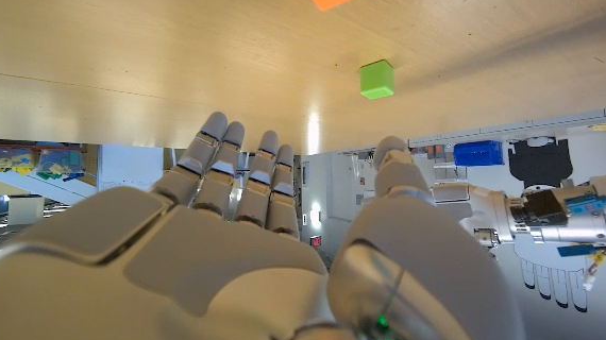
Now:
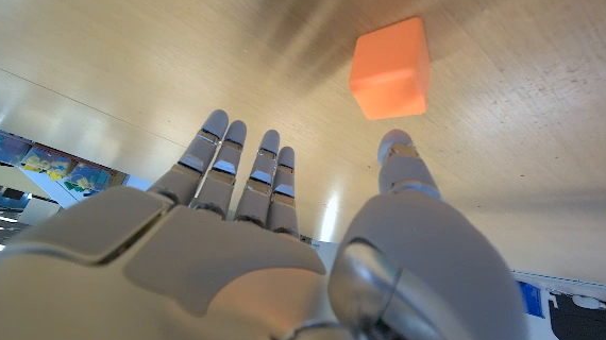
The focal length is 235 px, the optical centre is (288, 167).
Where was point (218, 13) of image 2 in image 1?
out of view
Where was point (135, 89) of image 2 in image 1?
[78, 43]
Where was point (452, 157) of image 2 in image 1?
[408, 33]
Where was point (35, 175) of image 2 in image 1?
[1, 176]
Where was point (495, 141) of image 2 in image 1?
[443, 5]
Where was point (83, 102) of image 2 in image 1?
[24, 75]
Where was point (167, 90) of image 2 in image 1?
[113, 35]
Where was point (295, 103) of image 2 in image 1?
[250, 14]
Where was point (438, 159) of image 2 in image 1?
[396, 39]
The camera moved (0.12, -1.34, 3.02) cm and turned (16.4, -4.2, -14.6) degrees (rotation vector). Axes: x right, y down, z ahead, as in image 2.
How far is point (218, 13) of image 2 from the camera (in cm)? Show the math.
In image 1: out of view, so can't triangulate
Depth by eye: about 19.2 cm
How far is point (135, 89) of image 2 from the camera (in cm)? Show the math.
In image 1: (78, 43)
Lens distortion: small, but non-square pixels can throw off triangulation
Depth by eye: about 33.4 cm
